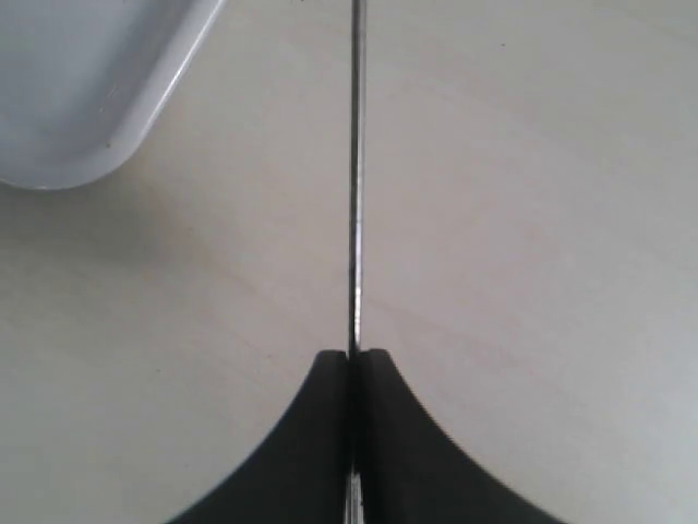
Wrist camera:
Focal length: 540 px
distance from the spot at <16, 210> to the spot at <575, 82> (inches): 7
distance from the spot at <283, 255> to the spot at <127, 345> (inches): 2
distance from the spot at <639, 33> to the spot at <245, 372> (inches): 6
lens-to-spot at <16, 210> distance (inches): 6
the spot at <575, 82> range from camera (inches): 6
